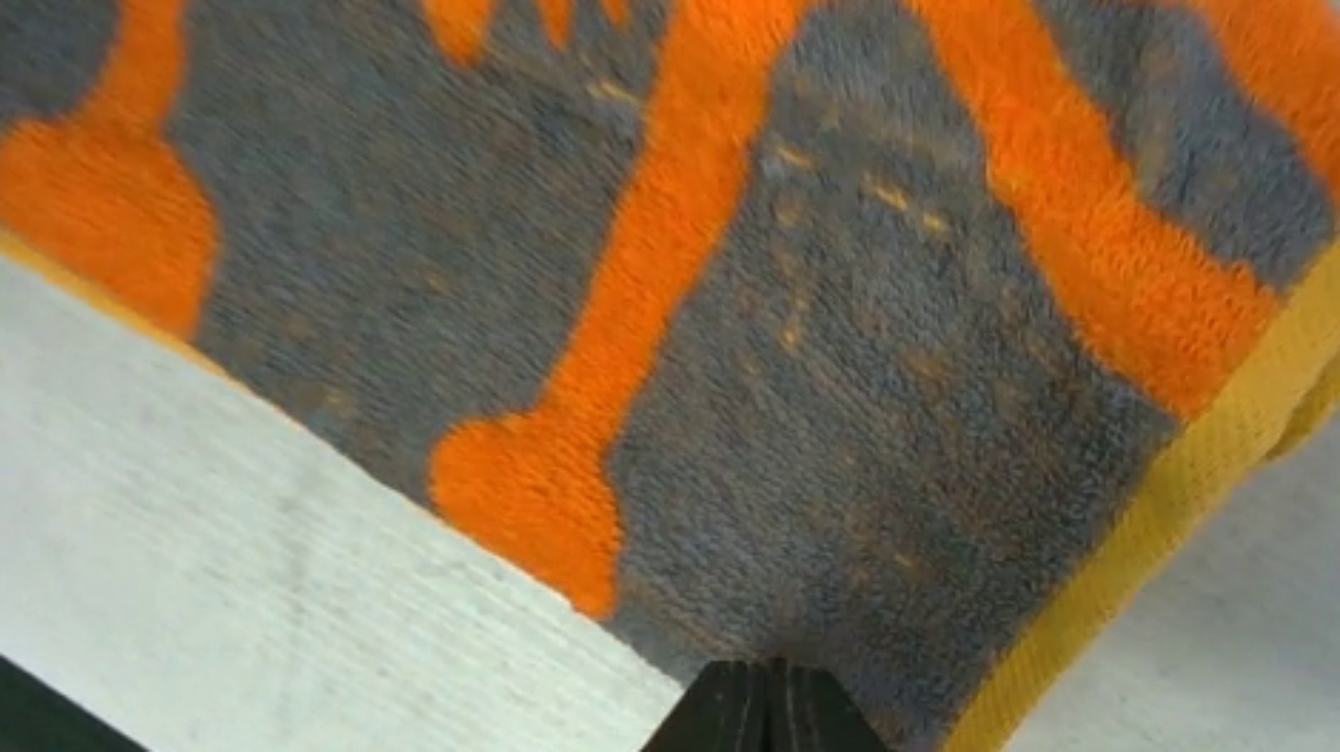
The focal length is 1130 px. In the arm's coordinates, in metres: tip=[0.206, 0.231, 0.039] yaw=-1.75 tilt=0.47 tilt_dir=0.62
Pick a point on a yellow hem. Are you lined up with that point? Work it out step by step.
Yellow hem: at (1324, 337)
Spot straight below the gripper: (780, 618)
Offset right in the picture ~ 0.059 m
Offset up in the picture ~ 0.051 m
Picture right, in the arm's axes = (cos(yaw), sin(yaw)) = (cos(-1.75), sin(-1.75)) = (-0.178, -0.984)
Picture up, in the arm's axes = (-sin(yaw), cos(yaw)) = (0.984, -0.178)
Move = offset right * picture right + offset up * picture up = 0.059 * (-0.178, -0.984) + 0.051 * (0.984, -0.178) = (0.040, -0.067) m
Target = tip + move = (0.206, 0.231) + (0.040, -0.067) = (0.246, 0.164) m
Distance to move = sqrt(0.040**2 + (-0.067)**2) = 0.078 m
Lined up (within 0.02 m)? 0.078 >= 0.02, so no
